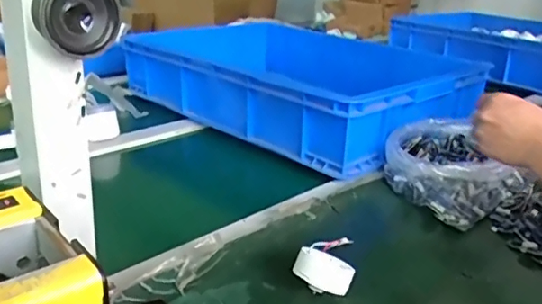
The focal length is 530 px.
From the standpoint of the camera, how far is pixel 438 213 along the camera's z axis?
64.7cm

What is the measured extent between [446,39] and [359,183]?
32.37 inches

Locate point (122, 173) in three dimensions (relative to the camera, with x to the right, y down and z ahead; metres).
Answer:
(-0.307, 0.044, 1.093)

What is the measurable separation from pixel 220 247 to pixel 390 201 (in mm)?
270

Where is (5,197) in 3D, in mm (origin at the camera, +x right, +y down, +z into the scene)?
(-171, 29, 340)

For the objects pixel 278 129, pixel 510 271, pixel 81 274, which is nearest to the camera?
pixel 81 274

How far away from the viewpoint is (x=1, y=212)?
327 mm

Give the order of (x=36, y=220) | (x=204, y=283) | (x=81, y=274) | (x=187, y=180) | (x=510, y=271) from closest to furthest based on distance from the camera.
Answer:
1. (x=81, y=274)
2. (x=36, y=220)
3. (x=204, y=283)
4. (x=510, y=271)
5. (x=187, y=180)

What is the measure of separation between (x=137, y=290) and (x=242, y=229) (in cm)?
16.1

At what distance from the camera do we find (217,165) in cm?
90.7

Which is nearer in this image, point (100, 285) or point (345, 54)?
point (100, 285)

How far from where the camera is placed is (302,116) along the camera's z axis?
2.453ft

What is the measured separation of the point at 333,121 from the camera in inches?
27.86

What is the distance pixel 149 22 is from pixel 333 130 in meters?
2.09

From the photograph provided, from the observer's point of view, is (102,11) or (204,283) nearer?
(102,11)

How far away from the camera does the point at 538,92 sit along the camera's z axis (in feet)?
4.00

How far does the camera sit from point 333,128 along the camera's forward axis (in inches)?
28.03

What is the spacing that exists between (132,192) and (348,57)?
21.52 inches

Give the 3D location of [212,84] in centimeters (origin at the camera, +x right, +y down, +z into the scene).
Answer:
(-10.2, -11.8, 91.2)

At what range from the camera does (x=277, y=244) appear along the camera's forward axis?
57.8cm

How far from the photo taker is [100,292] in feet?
0.91

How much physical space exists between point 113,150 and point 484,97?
1.830 ft
